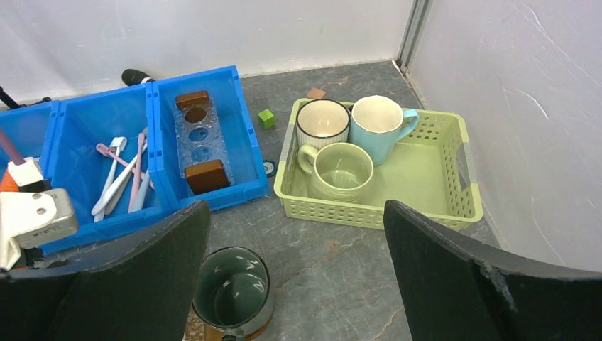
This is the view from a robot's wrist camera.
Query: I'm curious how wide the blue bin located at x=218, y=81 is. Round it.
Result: around 15cm
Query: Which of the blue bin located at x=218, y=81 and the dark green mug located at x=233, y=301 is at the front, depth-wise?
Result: the dark green mug
